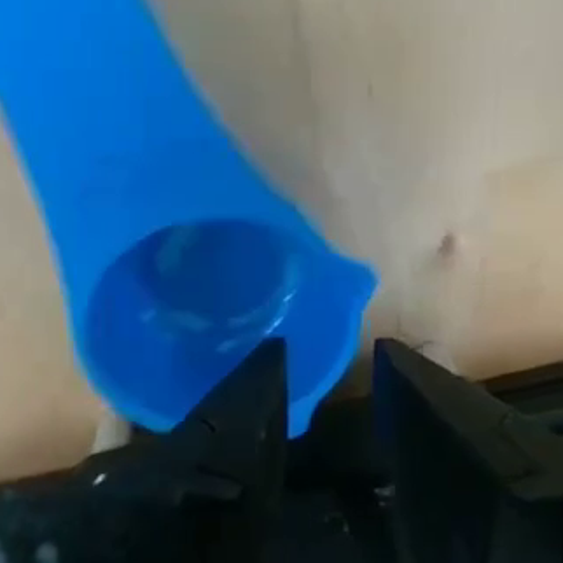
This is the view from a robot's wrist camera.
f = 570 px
How would the gripper need to translate, in its own coordinates, for its tips to touch the dark blue measuring cup at column 200, row 270, in inches? Roughly is fine. Digits only. Count right and up and forward as positive. [-1, 0, 2]
